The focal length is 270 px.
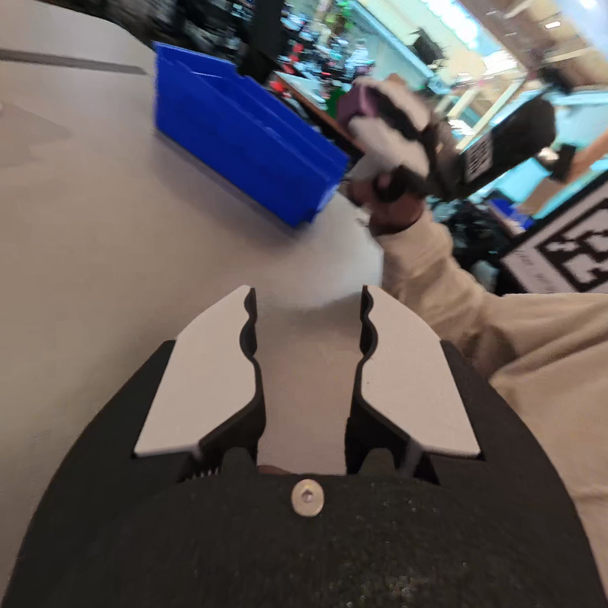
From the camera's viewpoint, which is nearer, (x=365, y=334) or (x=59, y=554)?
(x=59, y=554)

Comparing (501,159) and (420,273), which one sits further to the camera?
(420,273)

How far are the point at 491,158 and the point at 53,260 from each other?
397mm

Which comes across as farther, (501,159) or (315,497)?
(501,159)

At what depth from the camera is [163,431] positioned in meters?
0.064

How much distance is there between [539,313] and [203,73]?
660mm

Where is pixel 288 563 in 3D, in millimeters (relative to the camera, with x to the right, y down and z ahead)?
(-2, 39, 41)

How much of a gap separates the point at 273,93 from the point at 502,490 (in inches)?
112.13

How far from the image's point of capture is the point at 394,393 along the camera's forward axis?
72 mm

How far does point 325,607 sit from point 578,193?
862 mm

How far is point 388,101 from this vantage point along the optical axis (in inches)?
9.44

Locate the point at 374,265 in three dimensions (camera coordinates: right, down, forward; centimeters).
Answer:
(14.5, -7.7, 55.1)

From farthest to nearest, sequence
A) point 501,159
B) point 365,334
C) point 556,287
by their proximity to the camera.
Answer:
point 556,287 > point 501,159 > point 365,334

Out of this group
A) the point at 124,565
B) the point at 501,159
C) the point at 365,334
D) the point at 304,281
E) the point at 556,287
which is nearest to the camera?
the point at 124,565

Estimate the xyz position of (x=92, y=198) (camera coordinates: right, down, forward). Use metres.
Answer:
(-0.212, -0.106, 0.285)

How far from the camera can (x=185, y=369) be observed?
8.1 cm

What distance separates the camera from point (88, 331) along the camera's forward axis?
20.6 cm

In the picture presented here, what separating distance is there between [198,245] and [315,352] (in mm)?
183

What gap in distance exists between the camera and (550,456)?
266 millimetres

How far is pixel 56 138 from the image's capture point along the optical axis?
1.022 feet

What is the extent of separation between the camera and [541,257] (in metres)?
0.627

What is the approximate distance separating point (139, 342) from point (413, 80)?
5978 mm

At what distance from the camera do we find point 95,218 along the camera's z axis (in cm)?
27.2
